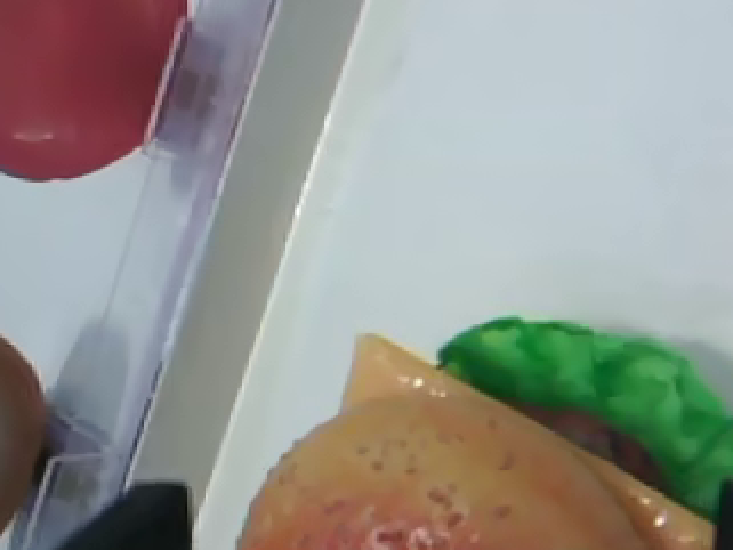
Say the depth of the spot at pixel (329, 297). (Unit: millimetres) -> about 312 millimetres
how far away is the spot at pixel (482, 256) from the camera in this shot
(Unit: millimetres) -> about 284 millimetres
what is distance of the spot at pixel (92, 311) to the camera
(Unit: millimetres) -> about 369 millimetres
